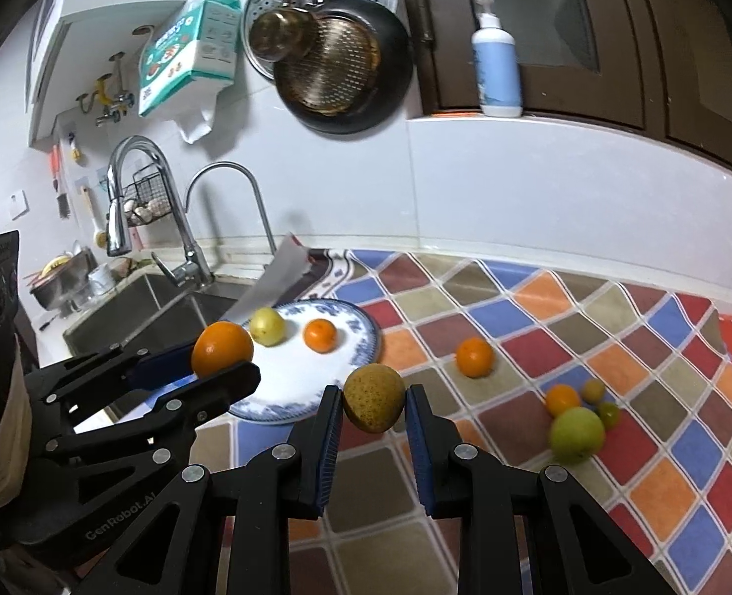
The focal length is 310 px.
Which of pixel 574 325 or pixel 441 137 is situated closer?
pixel 574 325

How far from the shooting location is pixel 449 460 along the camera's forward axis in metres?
0.073

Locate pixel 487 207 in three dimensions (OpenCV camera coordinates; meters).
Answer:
(0.172, -0.130, 0.399)

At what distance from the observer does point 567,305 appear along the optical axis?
1.181 feet

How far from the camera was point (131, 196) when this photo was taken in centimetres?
77.7

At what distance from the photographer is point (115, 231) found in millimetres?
349

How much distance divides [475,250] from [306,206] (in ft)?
0.997

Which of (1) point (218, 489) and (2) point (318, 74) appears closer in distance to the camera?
(1) point (218, 489)

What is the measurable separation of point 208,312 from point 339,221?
1.025 feet

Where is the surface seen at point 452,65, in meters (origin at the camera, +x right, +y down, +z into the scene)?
(0.128, -0.355, 0.355)

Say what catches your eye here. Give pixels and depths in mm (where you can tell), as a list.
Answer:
- green apple (576, 433): 176 mm
- steel sink (141, 307): 644 mm
- tangerine (475, 357): 283 mm
- brown speckled pear (374, 398): 108 mm
- tap (116, 193)

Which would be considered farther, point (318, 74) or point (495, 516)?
point (318, 74)

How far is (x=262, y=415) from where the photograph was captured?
27.9 centimetres

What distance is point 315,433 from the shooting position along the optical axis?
8.7 cm

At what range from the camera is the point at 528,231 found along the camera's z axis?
38.8 cm

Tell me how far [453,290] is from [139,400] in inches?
20.14

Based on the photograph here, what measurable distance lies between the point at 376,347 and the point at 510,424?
167 mm

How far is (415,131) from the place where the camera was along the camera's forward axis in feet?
1.258
